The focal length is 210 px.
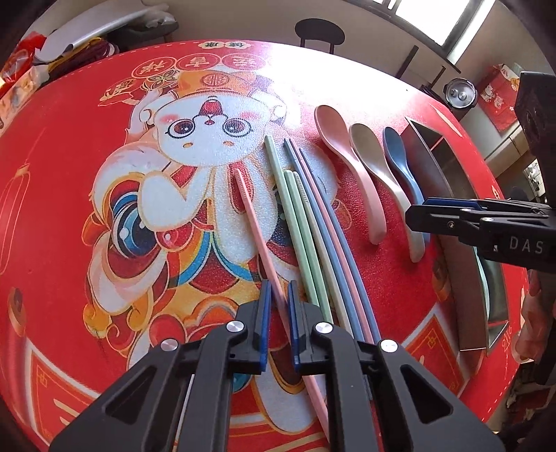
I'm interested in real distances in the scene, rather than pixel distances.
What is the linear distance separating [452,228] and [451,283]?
0.370ft

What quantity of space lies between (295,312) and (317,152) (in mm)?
153

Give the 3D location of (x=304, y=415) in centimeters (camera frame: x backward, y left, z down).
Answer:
(-10.0, -1.8, 11.9)

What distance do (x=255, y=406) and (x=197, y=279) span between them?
89 millimetres

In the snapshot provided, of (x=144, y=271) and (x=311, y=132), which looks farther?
(x=311, y=132)

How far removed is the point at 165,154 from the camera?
6.14 inches

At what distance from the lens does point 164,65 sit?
0.727ft

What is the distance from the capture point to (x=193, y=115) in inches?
7.12

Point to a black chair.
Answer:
(318, 33)

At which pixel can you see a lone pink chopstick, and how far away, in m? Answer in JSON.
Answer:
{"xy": [255, 229], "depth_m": 0.144}

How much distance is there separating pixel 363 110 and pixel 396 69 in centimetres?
131.0

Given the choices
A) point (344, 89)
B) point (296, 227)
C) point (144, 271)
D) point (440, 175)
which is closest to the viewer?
point (144, 271)

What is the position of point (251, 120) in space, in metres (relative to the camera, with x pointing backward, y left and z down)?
(-0.191, 0.024, -0.110)

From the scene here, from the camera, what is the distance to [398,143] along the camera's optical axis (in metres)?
0.209

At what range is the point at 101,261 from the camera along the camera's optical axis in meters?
0.111

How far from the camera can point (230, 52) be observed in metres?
0.264

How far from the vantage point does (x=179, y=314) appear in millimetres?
113

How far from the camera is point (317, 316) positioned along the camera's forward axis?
0.087m

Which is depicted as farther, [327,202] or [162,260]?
[327,202]
